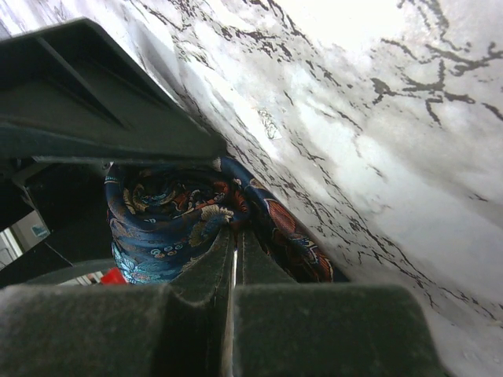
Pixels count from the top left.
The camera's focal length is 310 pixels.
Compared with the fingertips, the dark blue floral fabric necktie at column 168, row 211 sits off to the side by 3.0cm left.
